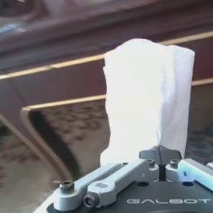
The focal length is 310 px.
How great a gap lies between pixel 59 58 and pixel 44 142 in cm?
28.9

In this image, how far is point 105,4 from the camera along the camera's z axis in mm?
508

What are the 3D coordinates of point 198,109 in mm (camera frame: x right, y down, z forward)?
(316, 11, 1031)

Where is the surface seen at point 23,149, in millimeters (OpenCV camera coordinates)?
(-328, 168, 1278)

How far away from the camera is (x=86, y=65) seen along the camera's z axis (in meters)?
0.631

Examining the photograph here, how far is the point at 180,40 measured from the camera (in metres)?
0.526

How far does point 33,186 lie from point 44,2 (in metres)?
0.603

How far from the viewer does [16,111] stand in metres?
0.799

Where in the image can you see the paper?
(147, 100)

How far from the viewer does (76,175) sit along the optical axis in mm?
909

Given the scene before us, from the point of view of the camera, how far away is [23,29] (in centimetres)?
58.8

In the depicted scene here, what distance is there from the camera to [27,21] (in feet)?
2.048

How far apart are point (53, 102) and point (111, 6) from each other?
304mm

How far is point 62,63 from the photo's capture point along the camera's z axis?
25.59 inches

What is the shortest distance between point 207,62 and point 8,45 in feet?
1.302

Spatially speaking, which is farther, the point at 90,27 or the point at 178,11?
the point at 90,27
